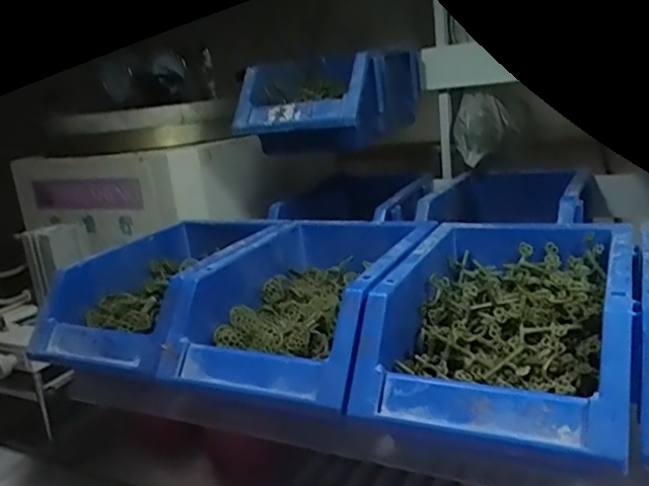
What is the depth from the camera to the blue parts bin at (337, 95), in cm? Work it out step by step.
Edges: (235, 109), (418, 97)
Physical span parallel to the image plane ≈ 17.0 cm
Span in pixels = √((418 - 235)² + (109 - 97)²) = 183 px
Focal length ≈ 590 px
Depth = focal length · physical span / span in pixels = 590 · 17.0 / 183 = 54.8 cm
